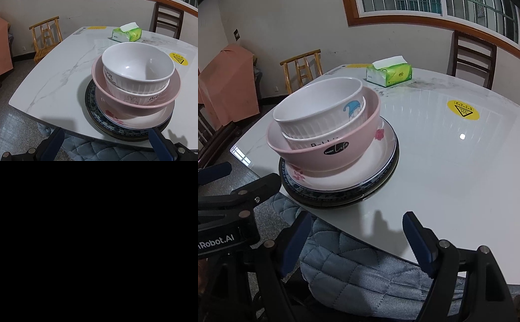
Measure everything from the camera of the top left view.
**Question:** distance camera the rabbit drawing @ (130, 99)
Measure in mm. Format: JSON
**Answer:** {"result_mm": 140}

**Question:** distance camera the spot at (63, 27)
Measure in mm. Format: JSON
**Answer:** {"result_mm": 1290}

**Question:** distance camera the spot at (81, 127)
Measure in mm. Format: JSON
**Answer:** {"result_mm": 206}

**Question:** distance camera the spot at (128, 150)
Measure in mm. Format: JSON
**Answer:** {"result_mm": 206}

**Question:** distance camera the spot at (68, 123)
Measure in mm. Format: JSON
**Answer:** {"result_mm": 213}

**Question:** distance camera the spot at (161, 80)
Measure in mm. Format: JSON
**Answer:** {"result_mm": 113}

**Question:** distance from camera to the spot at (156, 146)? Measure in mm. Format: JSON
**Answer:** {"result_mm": 77}

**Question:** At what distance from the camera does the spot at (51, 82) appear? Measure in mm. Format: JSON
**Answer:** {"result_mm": 319}

